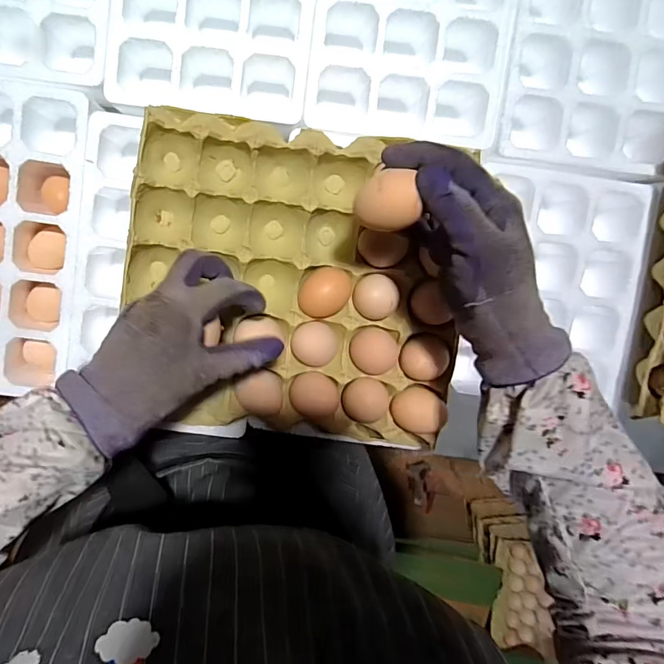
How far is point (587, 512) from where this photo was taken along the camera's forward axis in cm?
30.6

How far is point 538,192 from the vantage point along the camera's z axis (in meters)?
0.443

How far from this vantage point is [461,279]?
0.897ft

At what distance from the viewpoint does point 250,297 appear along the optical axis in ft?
1.058

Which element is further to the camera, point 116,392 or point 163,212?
point 163,212

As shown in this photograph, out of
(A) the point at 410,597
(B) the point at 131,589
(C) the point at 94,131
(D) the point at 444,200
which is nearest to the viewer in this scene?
(B) the point at 131,589

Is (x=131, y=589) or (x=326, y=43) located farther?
(x=326, y=43)

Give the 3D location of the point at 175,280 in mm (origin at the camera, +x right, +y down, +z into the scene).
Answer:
(-113, -38, 297)

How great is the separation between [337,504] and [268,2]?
1.517ft

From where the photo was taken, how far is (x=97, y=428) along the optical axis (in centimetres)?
25.9

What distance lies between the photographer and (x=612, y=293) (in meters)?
0.494

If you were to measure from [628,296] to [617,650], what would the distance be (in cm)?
31.5

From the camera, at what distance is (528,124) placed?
481 millimetres

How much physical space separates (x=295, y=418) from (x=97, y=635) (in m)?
0.247

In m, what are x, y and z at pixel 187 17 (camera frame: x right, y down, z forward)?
(-0.132, -0.285, 0.358)

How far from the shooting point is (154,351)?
0.272 m

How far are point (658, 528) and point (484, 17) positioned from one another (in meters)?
0.418

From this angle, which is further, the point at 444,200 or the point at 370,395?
the point at 370,395

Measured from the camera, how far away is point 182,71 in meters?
0.368

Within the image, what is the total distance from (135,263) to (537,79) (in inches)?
17.75

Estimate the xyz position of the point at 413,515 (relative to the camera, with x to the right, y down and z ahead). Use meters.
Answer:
(0.201, 0.484, 1.299)

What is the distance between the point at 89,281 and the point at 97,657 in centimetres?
32.1

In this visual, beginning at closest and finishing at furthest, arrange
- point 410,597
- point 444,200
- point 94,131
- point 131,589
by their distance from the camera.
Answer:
point 131,589
point 410,597
point 444,200
point 94,131
